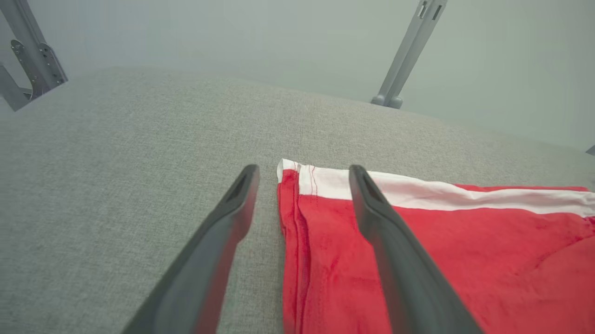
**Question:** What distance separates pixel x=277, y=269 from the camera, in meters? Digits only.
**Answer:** 0.155

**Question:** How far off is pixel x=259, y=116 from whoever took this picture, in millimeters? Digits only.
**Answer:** 273

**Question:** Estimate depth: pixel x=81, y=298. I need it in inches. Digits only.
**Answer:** 4.8

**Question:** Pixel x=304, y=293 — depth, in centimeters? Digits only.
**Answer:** 14.2

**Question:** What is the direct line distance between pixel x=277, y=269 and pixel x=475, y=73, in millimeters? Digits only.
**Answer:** 764

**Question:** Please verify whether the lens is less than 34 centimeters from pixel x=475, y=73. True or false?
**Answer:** False

